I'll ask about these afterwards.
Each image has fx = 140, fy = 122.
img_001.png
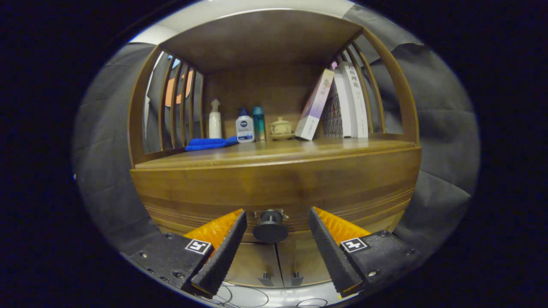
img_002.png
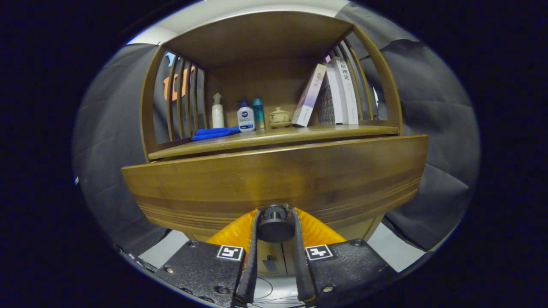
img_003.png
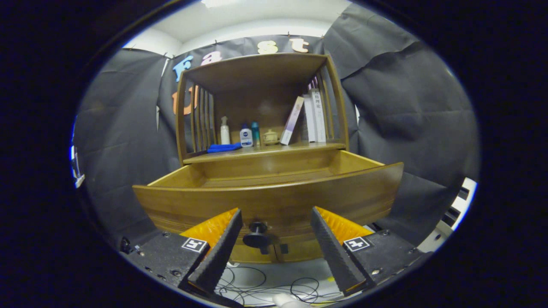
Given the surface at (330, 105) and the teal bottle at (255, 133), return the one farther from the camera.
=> the teal bottle at (255, 133)
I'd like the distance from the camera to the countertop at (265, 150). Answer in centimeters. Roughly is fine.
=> approximately 44 centimeters
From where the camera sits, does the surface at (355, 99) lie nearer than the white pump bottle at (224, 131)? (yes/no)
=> no
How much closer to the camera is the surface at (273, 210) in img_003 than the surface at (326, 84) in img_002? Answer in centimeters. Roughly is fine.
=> 21 centimeters
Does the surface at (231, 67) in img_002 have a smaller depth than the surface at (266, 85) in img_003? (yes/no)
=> yes
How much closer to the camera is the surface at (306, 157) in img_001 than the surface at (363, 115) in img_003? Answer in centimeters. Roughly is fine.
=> 73 centimeters
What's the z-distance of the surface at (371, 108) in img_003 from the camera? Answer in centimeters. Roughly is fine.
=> approximately 75 centimeters
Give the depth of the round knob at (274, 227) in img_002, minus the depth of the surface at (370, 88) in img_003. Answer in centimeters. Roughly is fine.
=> -58 centimeters
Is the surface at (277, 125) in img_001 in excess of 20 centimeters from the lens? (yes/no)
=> yes
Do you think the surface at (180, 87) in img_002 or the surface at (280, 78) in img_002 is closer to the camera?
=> the surface at (180, 87) in img_002
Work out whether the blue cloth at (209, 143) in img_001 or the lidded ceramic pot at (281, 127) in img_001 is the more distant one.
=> the lidded ceramic pot
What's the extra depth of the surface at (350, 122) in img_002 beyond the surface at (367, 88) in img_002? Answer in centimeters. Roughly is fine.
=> approximately 9 centimeters
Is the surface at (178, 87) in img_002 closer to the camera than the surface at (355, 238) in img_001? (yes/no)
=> no
